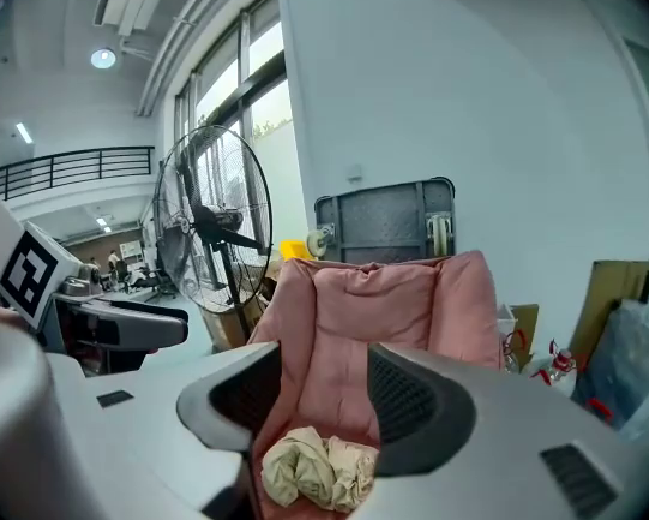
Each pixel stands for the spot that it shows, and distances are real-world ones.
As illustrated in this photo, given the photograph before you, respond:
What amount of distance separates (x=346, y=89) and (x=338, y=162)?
48.3 cm

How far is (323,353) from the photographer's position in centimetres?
54.2

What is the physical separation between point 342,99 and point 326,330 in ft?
4.14

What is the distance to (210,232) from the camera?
0.64m

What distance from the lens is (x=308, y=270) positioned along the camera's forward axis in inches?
25.37

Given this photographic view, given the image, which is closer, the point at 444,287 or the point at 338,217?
the point at 444,287

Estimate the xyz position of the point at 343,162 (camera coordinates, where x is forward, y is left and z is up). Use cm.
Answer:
(101.2, -12.0, 58.9)

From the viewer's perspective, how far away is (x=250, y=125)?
173.9cm

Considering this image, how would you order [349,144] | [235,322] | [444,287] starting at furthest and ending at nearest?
[235,322], [349,144], [444,287]

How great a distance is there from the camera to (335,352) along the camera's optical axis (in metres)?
0.53

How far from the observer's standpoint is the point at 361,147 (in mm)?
929

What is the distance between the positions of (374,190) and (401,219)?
0.19 meters

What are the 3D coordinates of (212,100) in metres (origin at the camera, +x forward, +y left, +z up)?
(1.977, 1.757, 2.517)

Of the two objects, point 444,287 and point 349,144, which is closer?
point 444,287

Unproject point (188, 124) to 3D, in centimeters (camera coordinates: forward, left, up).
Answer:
(237.6, 253.6, 252.6)

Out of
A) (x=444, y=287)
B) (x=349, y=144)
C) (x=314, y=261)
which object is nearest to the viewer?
(x=444, y=287)

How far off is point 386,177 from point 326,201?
14.17 inches

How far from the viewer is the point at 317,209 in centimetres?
98.0

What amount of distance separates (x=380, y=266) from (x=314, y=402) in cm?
47.3

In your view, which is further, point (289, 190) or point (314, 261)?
point (289, 190)

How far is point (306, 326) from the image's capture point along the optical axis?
57.4 cm

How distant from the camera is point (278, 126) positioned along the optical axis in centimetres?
154.7

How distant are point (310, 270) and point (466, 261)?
0.48 meters
